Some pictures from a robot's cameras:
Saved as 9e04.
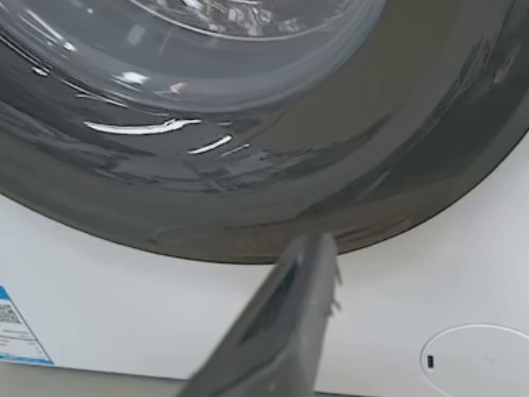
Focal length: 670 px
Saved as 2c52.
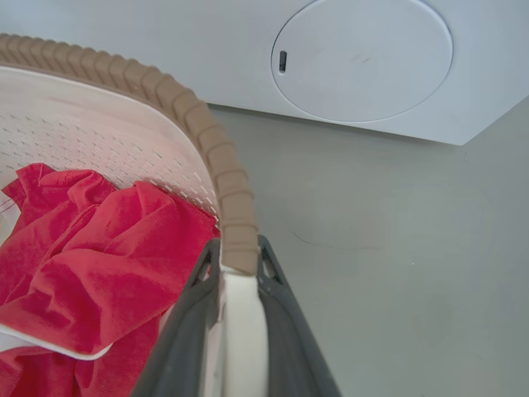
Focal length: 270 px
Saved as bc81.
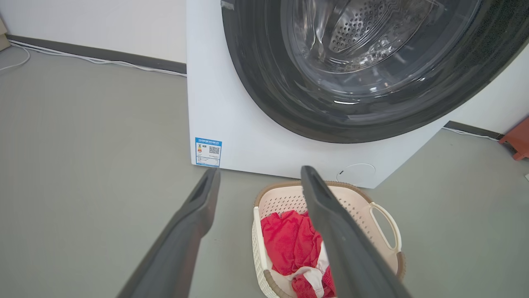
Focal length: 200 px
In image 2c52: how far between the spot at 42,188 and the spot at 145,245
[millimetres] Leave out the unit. 118
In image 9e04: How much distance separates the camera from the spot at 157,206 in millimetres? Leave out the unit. 512
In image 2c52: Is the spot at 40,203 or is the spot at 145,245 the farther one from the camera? spot at 40,203
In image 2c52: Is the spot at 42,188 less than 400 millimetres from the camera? yep
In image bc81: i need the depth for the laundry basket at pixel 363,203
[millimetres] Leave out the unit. 532
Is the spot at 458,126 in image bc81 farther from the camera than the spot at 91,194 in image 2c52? yep
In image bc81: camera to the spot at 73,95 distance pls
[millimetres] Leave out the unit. 679
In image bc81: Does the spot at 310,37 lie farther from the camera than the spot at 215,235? nope
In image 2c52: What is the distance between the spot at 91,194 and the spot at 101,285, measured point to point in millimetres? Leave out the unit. 83
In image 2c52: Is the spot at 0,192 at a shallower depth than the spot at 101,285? nope
